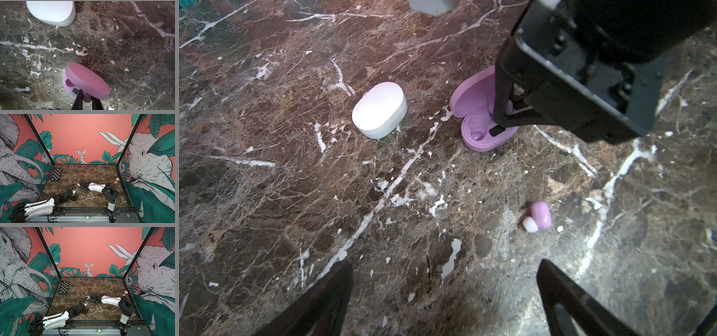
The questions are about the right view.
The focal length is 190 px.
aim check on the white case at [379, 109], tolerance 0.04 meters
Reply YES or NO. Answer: NO
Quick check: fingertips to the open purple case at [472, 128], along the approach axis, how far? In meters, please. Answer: 0.118 meters ahead.
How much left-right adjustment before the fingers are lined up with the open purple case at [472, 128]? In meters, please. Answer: From here, 0.032 meters right.
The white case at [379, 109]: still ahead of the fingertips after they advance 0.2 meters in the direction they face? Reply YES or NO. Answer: NO
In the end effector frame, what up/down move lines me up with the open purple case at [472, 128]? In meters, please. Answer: Looks like 0.032 meters up.
